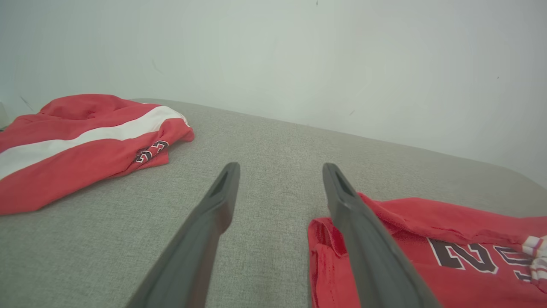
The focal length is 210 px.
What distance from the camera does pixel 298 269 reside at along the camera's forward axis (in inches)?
7.35

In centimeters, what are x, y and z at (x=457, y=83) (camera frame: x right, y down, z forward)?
(53.0, -23.1, 58.3)

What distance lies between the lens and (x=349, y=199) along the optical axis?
0.08 meters

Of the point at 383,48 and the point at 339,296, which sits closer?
the point at 339,296

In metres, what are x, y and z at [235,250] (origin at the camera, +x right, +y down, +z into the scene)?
(-0.036, 0.081, 0.190)

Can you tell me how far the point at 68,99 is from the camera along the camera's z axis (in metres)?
0.29

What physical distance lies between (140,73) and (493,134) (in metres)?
1.14

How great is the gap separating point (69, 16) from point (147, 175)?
25.03 inches

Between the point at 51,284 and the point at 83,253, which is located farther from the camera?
the point at 83,253

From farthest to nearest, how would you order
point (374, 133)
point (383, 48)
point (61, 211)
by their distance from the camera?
1. point (374, 133)
2. point (383, 48)
3. point (61, 211)

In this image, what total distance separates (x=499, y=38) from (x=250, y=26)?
667 millimetres

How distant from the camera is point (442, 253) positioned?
0.755 feet

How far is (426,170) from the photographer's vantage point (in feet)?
1.22

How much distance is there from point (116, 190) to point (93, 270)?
3.44 inches

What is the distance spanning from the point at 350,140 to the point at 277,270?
0.32 metres

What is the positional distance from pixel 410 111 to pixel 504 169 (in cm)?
27.0

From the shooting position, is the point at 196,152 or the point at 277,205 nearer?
the point at 277,205

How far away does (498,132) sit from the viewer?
25.80 inches

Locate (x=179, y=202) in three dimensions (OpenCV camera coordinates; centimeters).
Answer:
(-10.1, 4.3, 22.0)

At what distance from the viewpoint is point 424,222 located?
0.24m

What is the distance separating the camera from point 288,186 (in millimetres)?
265

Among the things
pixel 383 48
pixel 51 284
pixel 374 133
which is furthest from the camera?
pixel 374 133

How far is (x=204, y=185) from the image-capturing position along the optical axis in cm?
24.4
